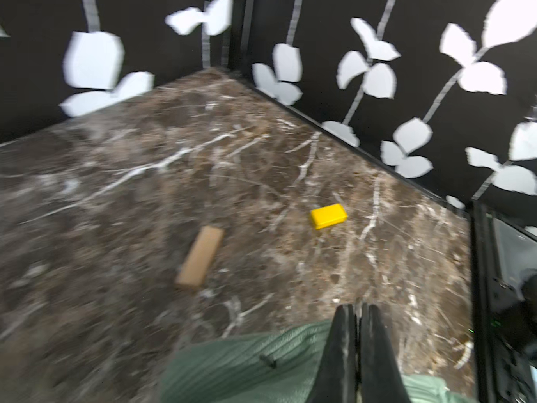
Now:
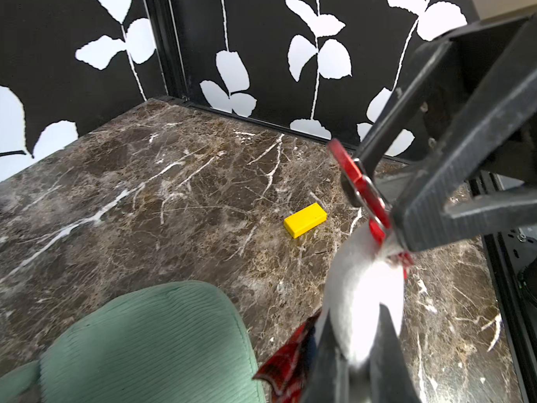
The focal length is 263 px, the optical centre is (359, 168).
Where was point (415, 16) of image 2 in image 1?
[460, 67]
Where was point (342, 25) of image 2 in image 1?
[396, 55]
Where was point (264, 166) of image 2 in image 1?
[298, 157]
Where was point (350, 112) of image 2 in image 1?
[379, 129]
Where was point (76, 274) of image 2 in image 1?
[143, 209]
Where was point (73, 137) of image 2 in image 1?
[145, 87]
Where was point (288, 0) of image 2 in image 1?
[353, 20]
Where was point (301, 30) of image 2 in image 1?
[358, 48]
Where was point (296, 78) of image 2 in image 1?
[341, 86]
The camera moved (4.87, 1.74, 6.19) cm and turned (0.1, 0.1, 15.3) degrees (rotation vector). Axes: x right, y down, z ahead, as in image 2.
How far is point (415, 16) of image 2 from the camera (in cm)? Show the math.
In image 1: (460, 67)
Lens distortion: small, but non-square pixels can throw off triangulation
Depth by eye ≈ 48.7 cm
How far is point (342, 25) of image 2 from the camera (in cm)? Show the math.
In image 1: (396, 55)
Lens distortion: small, but non-square pixels can throw off triangulation
Depth by eye ≈ 51.4 cm
